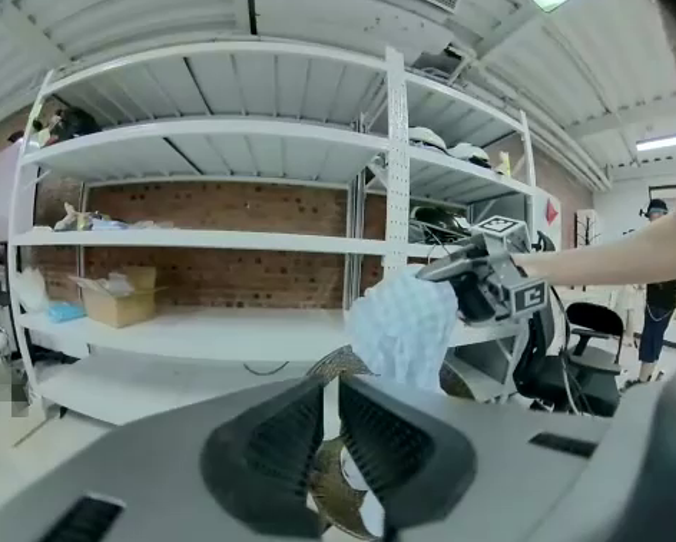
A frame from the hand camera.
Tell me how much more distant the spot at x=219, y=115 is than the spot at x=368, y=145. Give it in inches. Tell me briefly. About 13.2 inches further away.
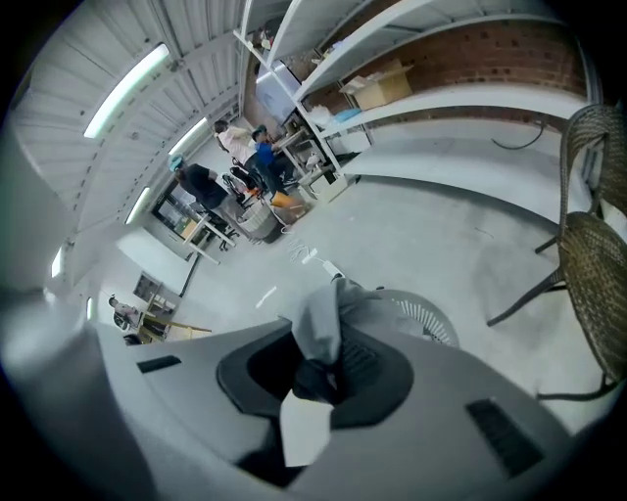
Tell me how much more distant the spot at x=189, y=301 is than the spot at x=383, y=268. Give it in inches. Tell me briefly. About 63.2 inches further away.
